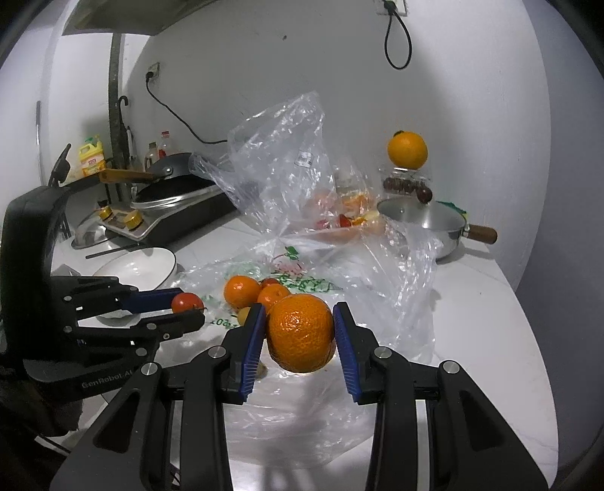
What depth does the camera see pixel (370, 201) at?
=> 48.2cm.
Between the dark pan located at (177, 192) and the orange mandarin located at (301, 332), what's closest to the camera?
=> The orange mandarin.
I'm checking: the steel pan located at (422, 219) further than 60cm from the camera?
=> No.
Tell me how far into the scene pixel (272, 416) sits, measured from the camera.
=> 15.0cm.
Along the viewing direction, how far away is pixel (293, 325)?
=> 10.7cm.
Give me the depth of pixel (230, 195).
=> 50.0cm.
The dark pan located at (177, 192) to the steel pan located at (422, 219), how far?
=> 51.4cm.
